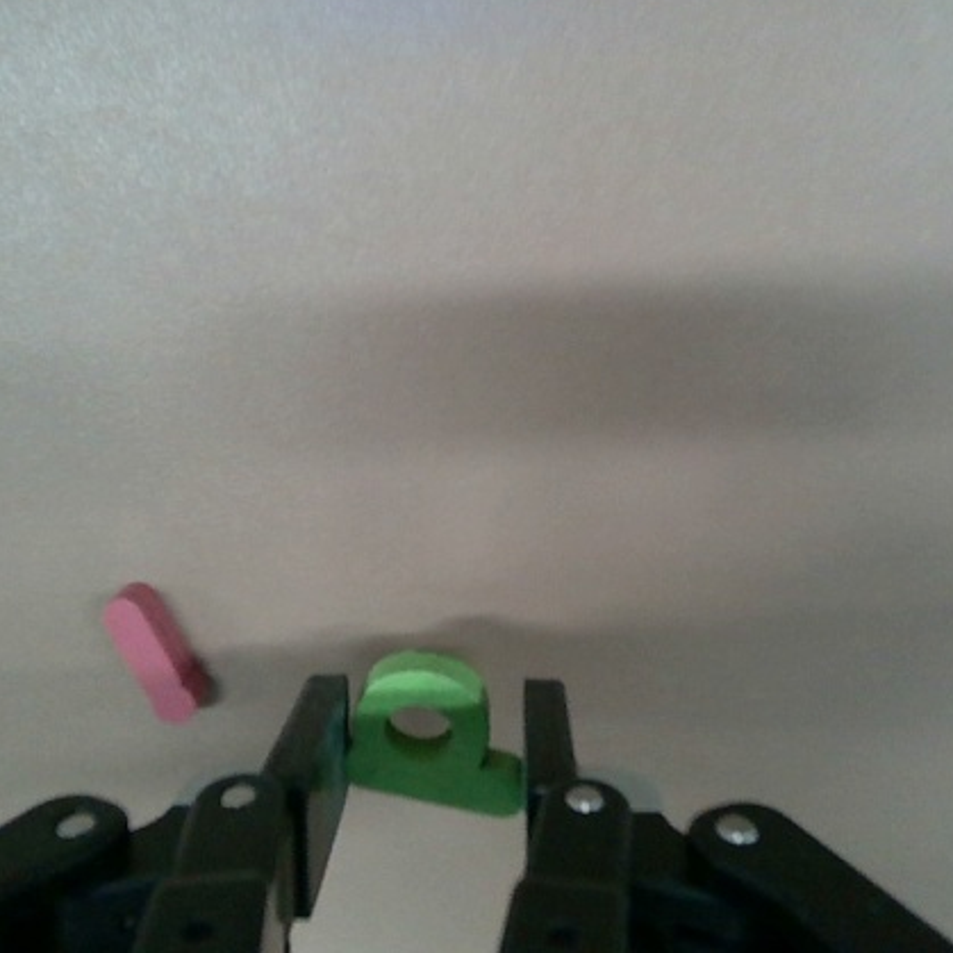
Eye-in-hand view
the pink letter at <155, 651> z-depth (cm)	17.3
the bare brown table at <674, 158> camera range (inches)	6.4
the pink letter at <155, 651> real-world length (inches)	1.1
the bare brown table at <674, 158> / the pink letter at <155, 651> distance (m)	0.138
